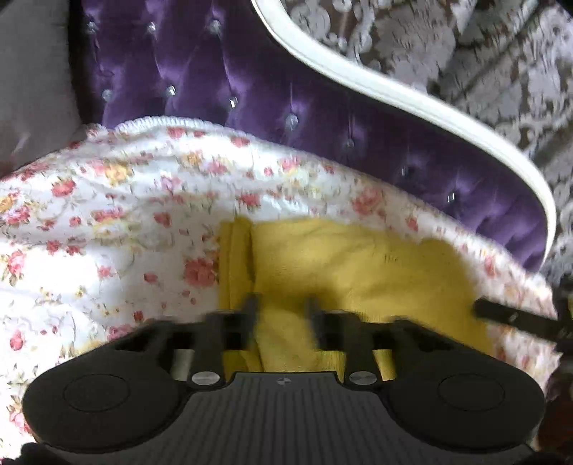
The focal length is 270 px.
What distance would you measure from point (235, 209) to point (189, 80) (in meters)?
0.235

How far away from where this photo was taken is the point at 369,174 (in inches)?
15.20

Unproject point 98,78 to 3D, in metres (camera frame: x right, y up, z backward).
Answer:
(-0.279, 0.245, -0.276)

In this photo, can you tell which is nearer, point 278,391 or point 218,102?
point 278,391

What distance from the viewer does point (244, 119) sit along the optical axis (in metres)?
0.365

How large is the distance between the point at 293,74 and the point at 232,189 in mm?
209

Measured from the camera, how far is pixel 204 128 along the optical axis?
0.324m

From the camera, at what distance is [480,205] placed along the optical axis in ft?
1.206

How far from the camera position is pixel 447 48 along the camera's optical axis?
27.2 cm

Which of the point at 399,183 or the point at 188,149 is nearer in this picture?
the point at 188,149

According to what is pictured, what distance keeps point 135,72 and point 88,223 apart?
10.62 inches

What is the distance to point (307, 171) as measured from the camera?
1.050ft

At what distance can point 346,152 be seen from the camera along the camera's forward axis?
0.379 meters

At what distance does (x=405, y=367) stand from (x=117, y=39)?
467 millimetres

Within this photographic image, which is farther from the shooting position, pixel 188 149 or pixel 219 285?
pixel 188 149

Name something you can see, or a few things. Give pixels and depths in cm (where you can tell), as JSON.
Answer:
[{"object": "small yellow knitted garment", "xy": [358, 264]}, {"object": "floral cover", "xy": [107, 222], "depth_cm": 18.5}]

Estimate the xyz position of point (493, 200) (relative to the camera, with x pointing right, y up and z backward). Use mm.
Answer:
(372, 69, -358)

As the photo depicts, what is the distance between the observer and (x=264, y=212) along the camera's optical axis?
25.9 centimetres
